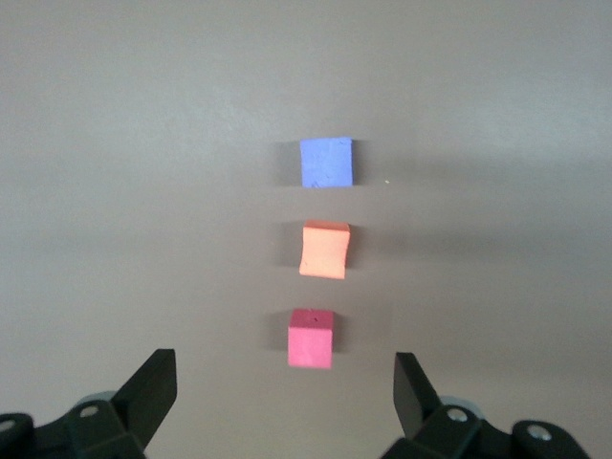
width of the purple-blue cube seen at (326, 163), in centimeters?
6.1 cm
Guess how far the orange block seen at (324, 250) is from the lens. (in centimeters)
47.6 cm
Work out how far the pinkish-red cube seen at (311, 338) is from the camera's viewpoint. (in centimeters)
50.8 cm
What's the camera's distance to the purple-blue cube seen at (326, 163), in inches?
17.7 in
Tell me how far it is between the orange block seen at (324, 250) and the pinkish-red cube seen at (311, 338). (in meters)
0.127 m
